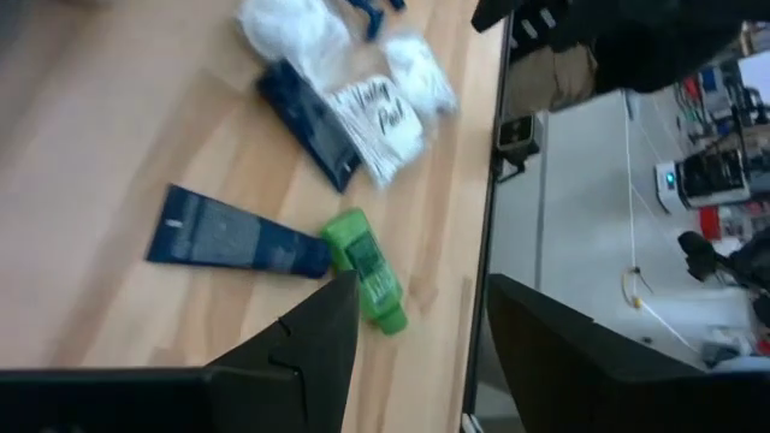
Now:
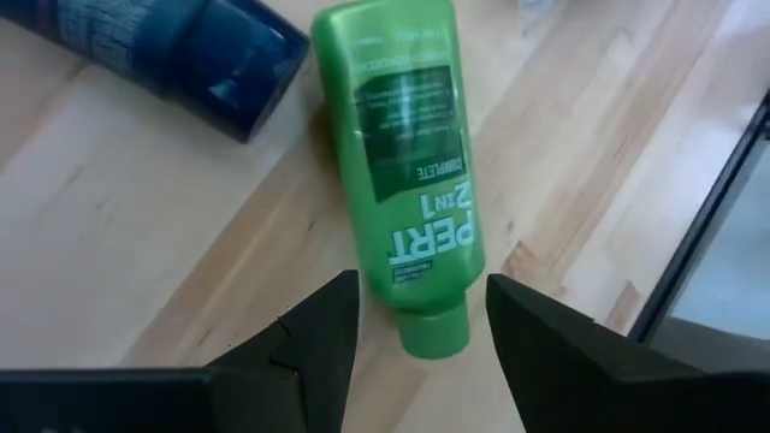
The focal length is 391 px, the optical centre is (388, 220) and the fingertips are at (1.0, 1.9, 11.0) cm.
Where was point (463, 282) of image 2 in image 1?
[396, 300]
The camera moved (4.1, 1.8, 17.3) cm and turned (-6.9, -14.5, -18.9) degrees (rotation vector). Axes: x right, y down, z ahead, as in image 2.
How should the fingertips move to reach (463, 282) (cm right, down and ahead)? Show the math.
In image 1: (396, 300)
Lens distortion: small
With the camera's turn undone = (396, 300) rotated by (6.9, 14.5, 18.9) degrees = (475, 269)
Shift in y = 269 − 282 = -13 px
Pixels from centre = 269 − 220 = 49 px
Depth = (focal length × move down − pixels from centre × move ahead) ÷ shift = (391 × 1.8 − 49 × 17.3) ÷ (-13) = (703.8 − 847.7) ÷ (-13) = -143.9 ÷ (-13) = 11.1 cm
Right of the camera = (x − centre x) × depth ÷ focal length = (463 − 388) × 11.1 ÷ 391 = 2.1 cm
Down from the camera = (y − centre y) × depth ÷ focal length = (282 − 220) × 11.1 ÷ 391 = 1.8 cm
From the fingertips = (right, down, depth) − fingertips = (2.1, 1.8, 11.1) − (1.0, 1.9, 11.0) = (1.1, -0.1, 0.1) cm
Would closing now pinch that exact spot? yes
